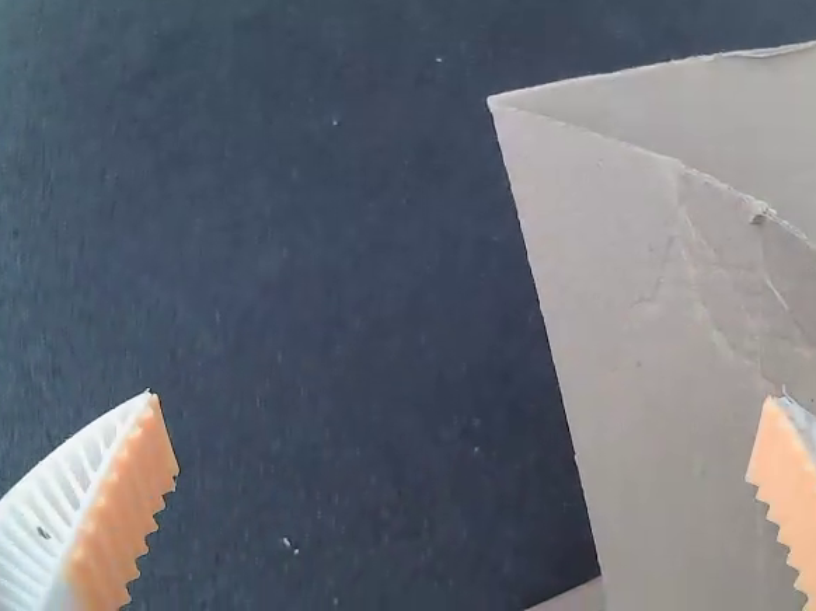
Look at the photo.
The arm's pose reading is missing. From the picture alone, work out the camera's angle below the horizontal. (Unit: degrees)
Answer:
Approx. 66 degrees.
